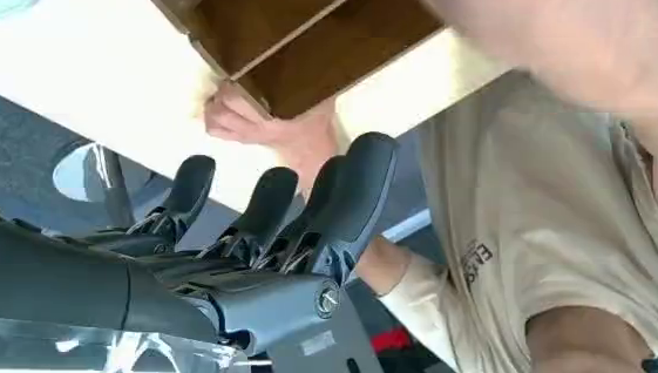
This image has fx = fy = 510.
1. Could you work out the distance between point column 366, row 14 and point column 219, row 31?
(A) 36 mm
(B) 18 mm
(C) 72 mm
C
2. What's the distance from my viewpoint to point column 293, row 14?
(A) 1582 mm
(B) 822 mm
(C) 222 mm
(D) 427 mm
C
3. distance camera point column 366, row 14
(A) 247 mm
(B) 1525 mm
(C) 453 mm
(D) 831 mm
A
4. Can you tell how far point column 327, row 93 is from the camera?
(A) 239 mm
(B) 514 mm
A
